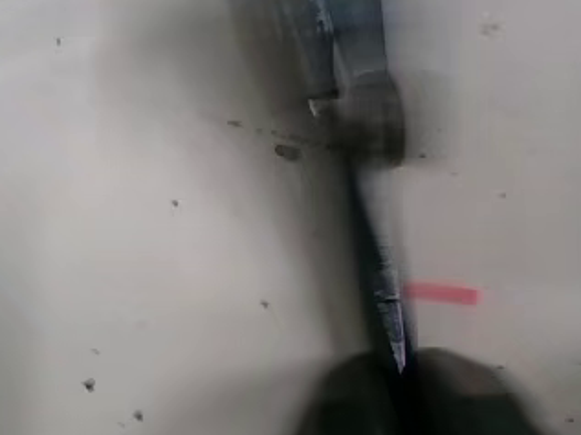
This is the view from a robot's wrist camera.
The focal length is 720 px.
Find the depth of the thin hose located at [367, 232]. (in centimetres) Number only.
10.3

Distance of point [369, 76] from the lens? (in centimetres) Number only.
10.0

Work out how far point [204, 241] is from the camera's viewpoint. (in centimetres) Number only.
10.3

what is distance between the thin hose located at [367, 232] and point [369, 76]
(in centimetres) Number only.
2.1

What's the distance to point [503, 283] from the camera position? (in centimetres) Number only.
10.2

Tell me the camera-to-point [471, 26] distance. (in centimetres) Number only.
11.1

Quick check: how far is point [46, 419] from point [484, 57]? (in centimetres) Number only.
8.1

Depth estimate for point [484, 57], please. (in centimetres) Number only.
11.0

